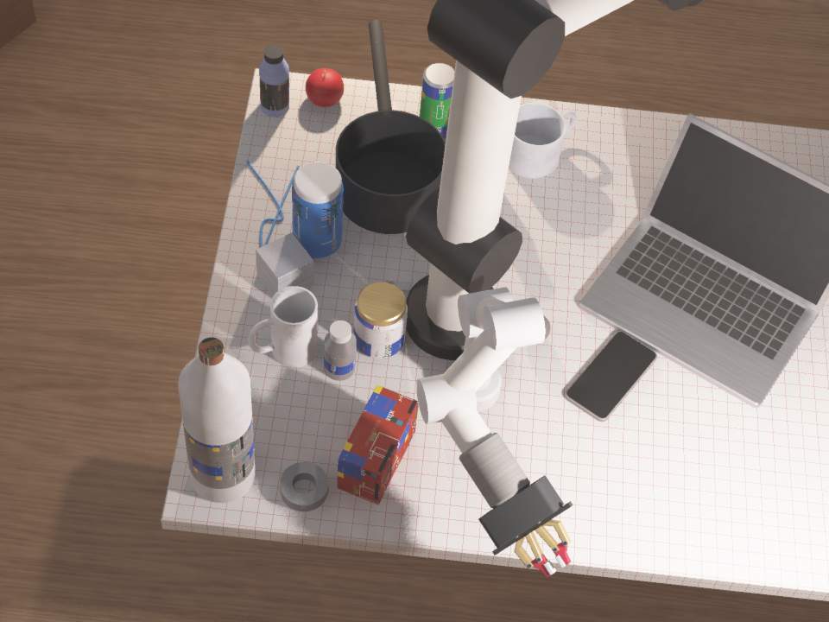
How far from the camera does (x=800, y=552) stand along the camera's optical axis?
6.616 feet

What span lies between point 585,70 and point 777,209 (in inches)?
50.87

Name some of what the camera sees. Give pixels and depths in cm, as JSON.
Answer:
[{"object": "pot", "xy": [387, 157], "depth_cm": 236.5}, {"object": "box", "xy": [376, 444], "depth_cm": 197.7}]

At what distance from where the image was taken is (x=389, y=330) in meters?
2.091

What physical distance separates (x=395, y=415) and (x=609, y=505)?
31.8 centimetres

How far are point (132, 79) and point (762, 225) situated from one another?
1.632m

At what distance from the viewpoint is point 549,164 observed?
2.347 m

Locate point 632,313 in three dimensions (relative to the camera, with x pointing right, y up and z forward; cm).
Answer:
(32.2, -0.3, 221.1)

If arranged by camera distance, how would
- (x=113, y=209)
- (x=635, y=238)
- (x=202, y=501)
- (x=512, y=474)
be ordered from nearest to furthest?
(x=512, y=474), (x=202, y=501), (x=635, y=238), (x=113, y=209)

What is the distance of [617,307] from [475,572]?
27.53 inches

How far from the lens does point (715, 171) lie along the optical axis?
222.6 cm

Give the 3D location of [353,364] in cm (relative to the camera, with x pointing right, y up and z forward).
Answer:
(-8.6, -7.5, 211.4)

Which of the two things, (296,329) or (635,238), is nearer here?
(296,329)

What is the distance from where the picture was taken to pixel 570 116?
7.738 feet

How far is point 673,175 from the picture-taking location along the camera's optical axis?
89.07 inches

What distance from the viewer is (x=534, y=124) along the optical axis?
2391 mm

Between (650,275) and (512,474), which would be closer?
(512,474)

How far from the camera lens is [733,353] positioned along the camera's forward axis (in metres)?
2.181
